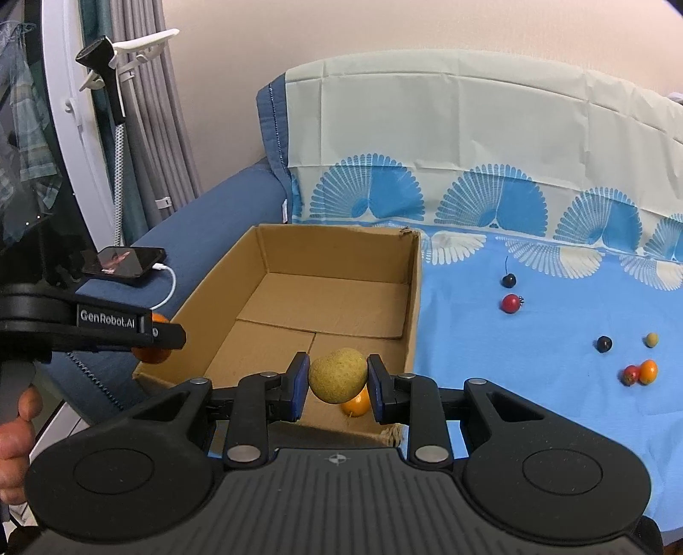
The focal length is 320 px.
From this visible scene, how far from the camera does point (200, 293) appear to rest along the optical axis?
0.406 metres

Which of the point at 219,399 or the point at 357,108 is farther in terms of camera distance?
the point at 357,108

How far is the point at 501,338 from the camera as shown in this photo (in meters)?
0.444

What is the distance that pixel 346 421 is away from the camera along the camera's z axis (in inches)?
13.44

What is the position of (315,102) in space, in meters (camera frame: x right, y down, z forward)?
(-0.055, -0.425, 0.651)

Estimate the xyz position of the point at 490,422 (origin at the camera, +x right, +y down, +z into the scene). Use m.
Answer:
(0.036, 0.033, 0.066)

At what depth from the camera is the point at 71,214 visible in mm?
1026

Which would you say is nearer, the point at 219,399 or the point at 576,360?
the point at 219,399

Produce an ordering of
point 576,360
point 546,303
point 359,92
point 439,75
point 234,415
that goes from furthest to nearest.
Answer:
point 359,92, point 439,75, point 546,303, point 576,360, point 234,415

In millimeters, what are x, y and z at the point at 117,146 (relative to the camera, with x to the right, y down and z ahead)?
(-572, -360, 621)

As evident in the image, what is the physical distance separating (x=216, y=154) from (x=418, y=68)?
73.8 centimetres

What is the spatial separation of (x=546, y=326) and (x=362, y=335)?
0.309m

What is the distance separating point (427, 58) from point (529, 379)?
25.60 inches

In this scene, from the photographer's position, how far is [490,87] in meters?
0.530

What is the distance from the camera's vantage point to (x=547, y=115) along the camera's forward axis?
1.682 ft

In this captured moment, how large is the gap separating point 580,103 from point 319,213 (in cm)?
69.2

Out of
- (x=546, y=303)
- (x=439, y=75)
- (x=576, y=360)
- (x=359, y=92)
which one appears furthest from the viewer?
(x=359, y=92)

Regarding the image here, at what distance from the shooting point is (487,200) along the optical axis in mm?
638

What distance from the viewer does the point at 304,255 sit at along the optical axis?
1.808 feet

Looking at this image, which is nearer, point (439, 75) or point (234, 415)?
point (234, 415)

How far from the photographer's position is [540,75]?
0.478 meters

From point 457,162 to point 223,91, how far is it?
75.2 cm

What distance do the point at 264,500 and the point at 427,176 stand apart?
70.2 centimetres
